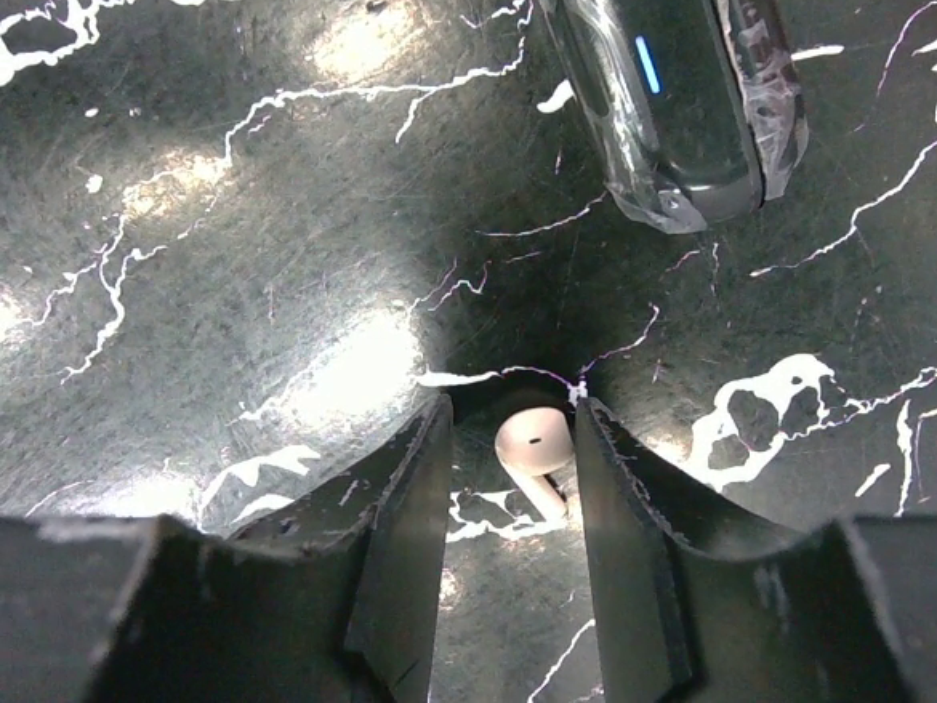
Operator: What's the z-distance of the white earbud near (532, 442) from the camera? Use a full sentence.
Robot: From the lens, the white earbud near (532, 442) is about 6.0 in away.
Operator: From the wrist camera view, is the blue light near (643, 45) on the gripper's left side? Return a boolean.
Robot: False
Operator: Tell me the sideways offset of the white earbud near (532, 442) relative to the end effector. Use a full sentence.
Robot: I need to move sideways to line up with the white earbud near (532, 442), and the move is 0.2 in right.
